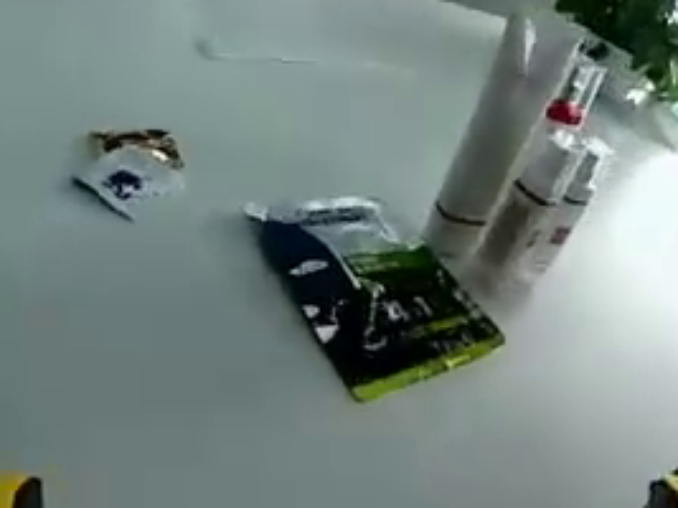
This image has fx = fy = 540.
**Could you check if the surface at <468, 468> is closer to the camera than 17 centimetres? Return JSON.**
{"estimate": false}

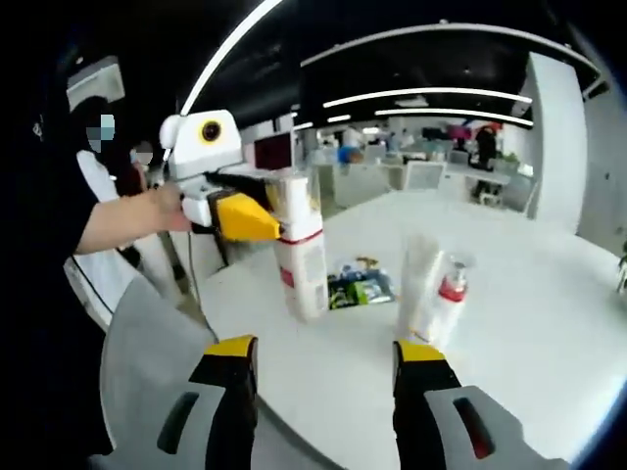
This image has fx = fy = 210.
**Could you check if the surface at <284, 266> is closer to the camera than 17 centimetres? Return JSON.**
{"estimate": true}

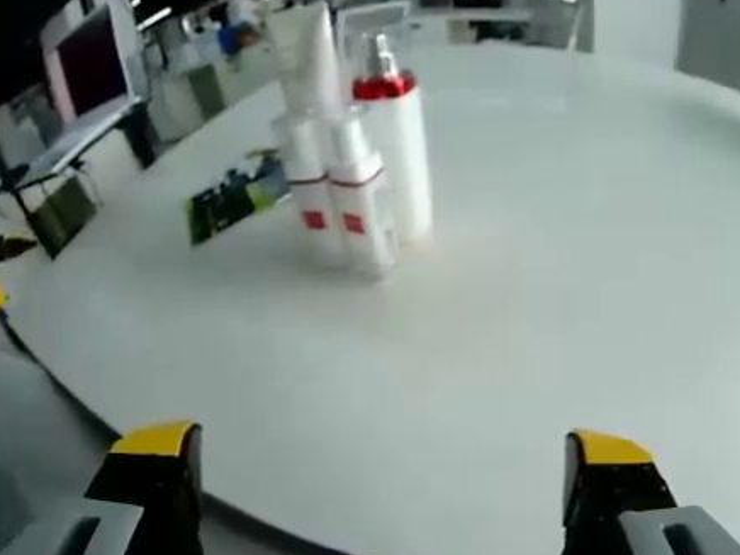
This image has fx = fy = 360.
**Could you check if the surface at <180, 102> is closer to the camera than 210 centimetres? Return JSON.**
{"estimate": false}

